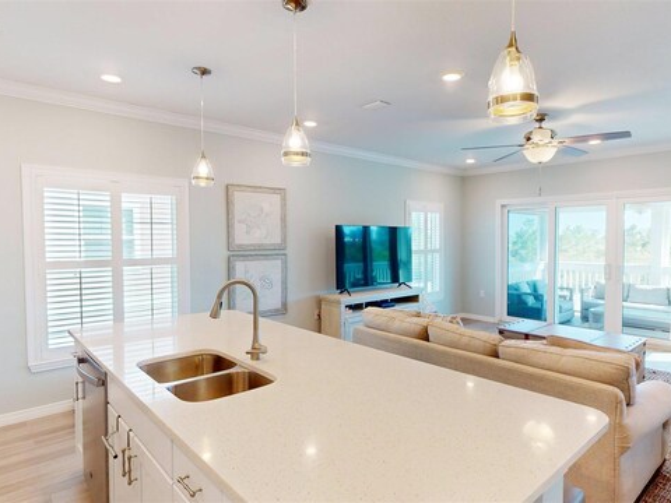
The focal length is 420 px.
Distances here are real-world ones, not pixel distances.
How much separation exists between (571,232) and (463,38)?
4674 mm

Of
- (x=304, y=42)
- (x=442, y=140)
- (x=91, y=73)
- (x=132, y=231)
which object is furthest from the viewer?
(x=442, y=140)

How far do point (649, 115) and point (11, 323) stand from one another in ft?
19.7

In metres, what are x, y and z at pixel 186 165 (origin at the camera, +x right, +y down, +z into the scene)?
(-1.48, -0.87, 4.37)

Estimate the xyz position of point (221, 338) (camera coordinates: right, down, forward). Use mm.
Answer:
(-632, 493, 2422)

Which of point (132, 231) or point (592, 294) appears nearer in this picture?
point (132, 231)

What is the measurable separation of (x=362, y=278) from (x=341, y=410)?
167 inches

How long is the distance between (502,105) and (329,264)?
4.23m

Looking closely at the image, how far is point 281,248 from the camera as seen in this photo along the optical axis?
5069mm

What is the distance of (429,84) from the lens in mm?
3242

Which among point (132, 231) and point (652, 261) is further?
point (652, 261)

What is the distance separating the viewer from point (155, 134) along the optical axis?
4.21m

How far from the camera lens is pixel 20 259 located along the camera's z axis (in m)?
3.59

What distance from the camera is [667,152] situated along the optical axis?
16.4ft

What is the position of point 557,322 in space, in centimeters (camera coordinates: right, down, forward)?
(349, 111, 625)

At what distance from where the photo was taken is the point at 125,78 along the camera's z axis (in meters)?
3.34

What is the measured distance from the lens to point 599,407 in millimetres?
1898

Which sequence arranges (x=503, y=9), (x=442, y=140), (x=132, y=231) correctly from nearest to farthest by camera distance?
(x=503, y=9), (x=132, y=231), (x=442, y=140)

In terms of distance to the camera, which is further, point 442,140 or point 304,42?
point 442,140

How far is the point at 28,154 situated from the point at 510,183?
622 cm

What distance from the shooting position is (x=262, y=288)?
4916mm

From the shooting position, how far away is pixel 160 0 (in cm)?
224

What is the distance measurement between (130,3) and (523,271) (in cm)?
632
